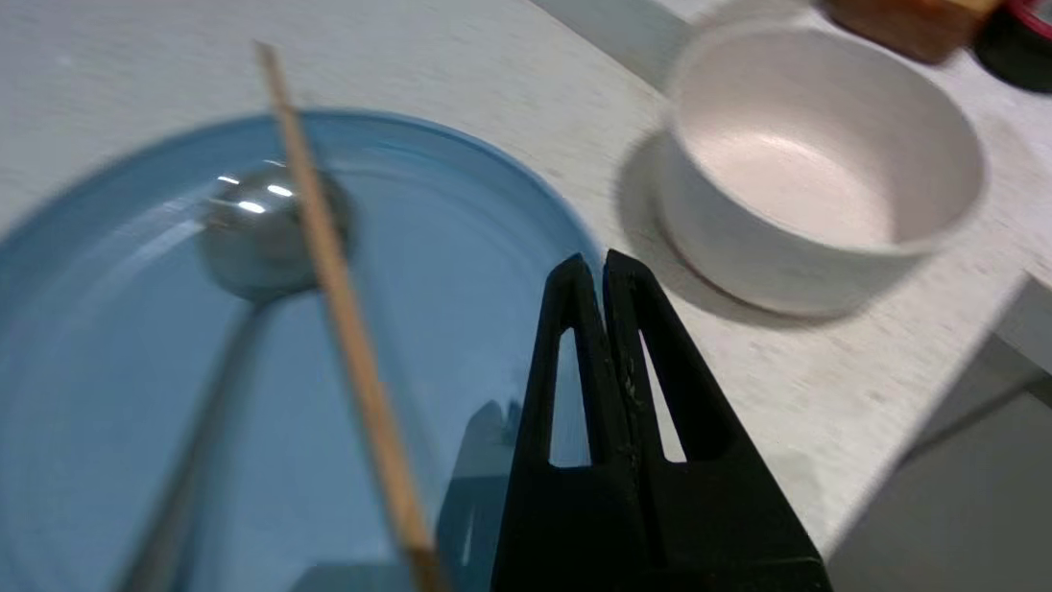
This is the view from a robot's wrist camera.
open gripper how much for the cream-white bowl?
a) 0.161 metres
b) 0.105 metres
c) 0.377 metres
d) 0.246 metres

b

Which has the larger distance to the camera, the cream-white bowl or the light-blue plate?
a) the light-blue plate
b) the cream-white bowl

b

